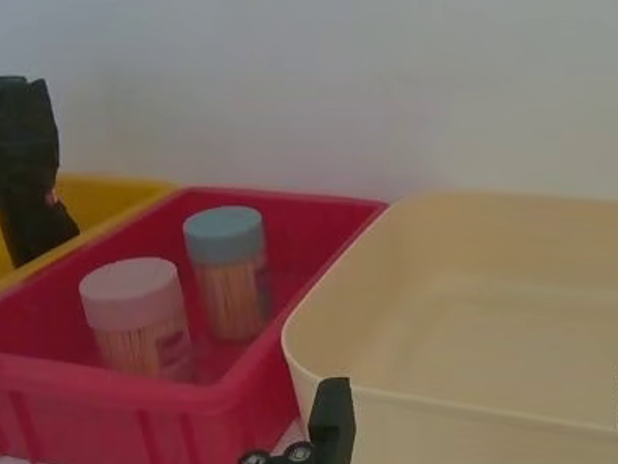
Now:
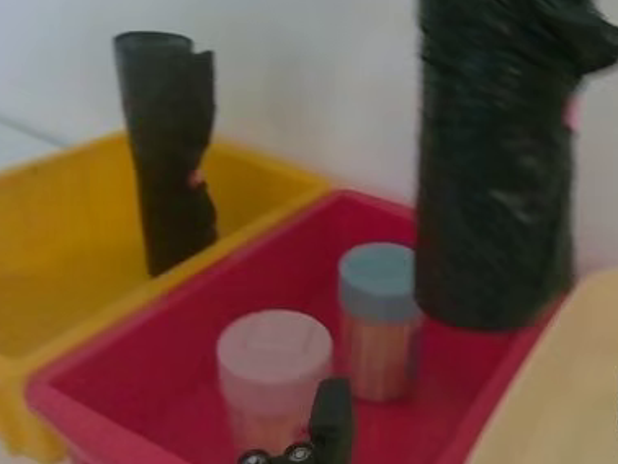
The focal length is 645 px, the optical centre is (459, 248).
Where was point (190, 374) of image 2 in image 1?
[67, 346]
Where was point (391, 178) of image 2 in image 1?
[232, 173]
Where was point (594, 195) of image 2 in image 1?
[397, 147]
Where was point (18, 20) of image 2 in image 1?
out of view
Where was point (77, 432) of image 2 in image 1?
out of view
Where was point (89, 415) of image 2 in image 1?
out of view
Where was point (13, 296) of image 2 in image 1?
out of view
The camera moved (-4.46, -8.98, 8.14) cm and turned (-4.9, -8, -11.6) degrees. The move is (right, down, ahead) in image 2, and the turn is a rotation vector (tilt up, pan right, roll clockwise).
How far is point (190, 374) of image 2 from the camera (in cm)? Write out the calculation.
In image 1: (67, 346)
Lens distortion: small
With the camera's turn undone = (67, 346) rotated by (4.9, 8, 11.6) degrees = (177, 220)
Shift in y = 220 - 374 = -154 px
Pixels from centre = 220 - 248 = -28 px
Depth = (focal length * move down - pixels from centre * move ahead) / shift = (645 * (-8.98) - (-28) * 8.14) / (-154) = (-5792.1 - (-227.92)) / (-154) = -5564.18 / (-154) = 36.1 cm
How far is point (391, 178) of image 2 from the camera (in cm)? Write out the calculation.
In image 1: (232, 173)
Lens distortion: small
With the camera's turn undone = (232, 173) rotated by (4.9, 8, 11.6) degrees = (350, 86)
Shift in y = 86 - 178 = -92 px
Pixels from centre = 86 - 248 = -162 px
Depth = (focal length * move down - pixels from centre * move ahead) / shift = (645 * (-8.98) - (-162) * 8.14) / (-92) = (-5792.1 - (-1318.68)) / (-92) = -4473.42 / (-92) = 48.6 cm
